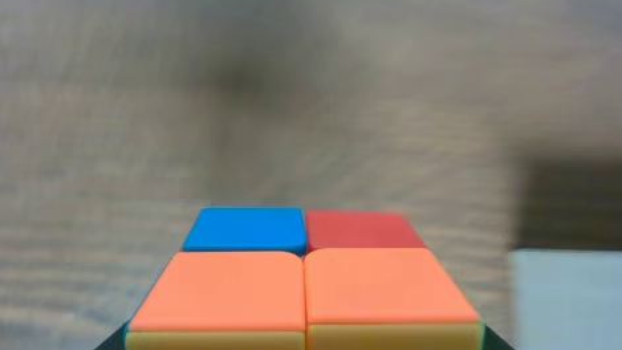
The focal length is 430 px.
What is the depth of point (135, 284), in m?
0.244
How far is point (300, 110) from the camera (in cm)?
27.5
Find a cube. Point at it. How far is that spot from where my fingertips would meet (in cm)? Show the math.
Where the fingertips would meet: at (296, 314), depth ≈ 9.5 cm
Cube: at (214, 338), depth ≈ 6.0 cm
Forward = object depth − fingertip depth = 6.0 − 9.5 = -3.5 cm
Right of the fingertips ≈ -1.1 cm
Down from the fingertips ≈ -0.9 cm
Total distance = √(forward² + right² + down²) = √((-3.5)² + (-1.1)² + (-0.9)²) = 3.8 cm
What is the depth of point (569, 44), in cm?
31.0
